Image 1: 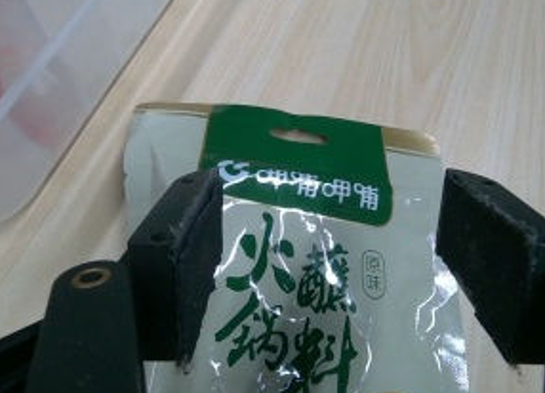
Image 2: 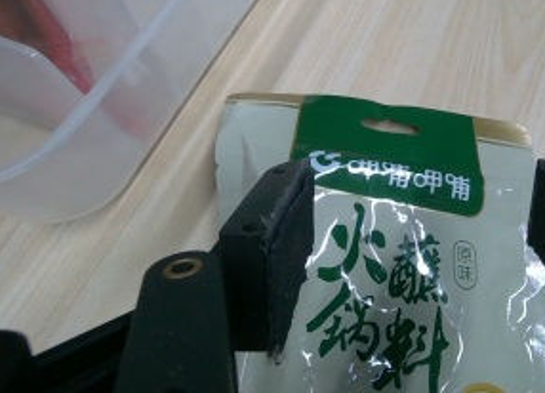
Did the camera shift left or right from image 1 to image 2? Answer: left
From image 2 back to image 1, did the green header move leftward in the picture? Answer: yes
